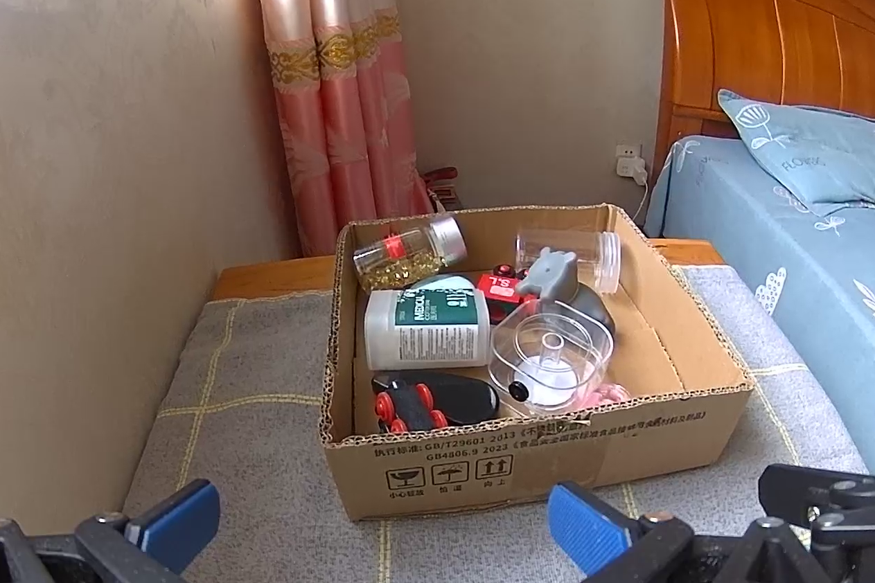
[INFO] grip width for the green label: 5.4 cm
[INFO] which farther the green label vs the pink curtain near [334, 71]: The pink curtain
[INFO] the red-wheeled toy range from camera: 32.6 cm
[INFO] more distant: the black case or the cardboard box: The black case
